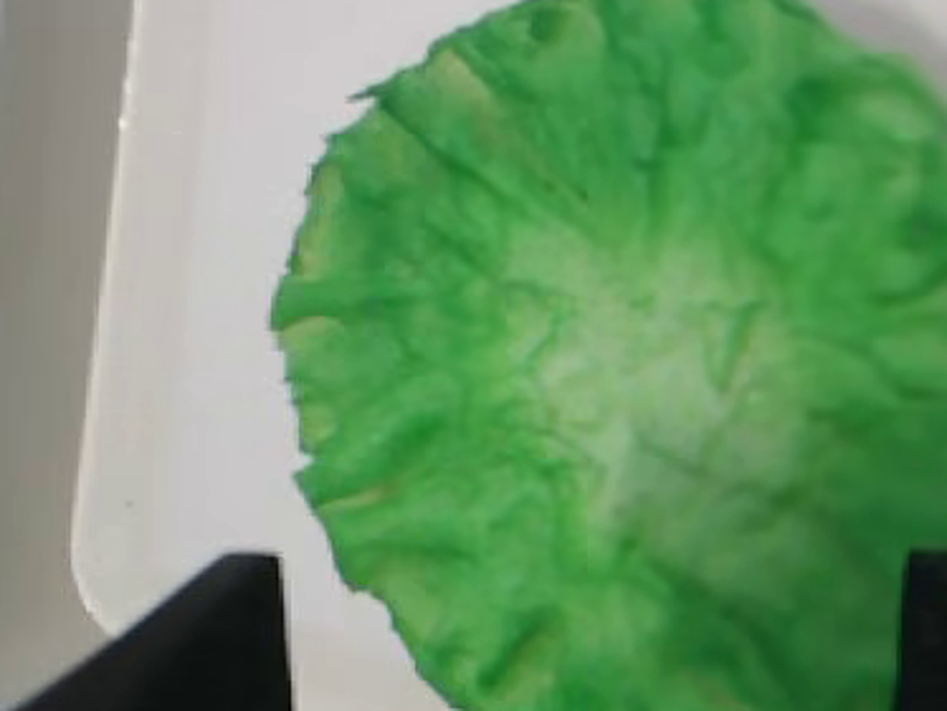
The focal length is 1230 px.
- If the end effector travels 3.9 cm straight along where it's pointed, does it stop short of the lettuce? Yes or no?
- yes
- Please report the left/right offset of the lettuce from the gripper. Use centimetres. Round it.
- 1 cm right
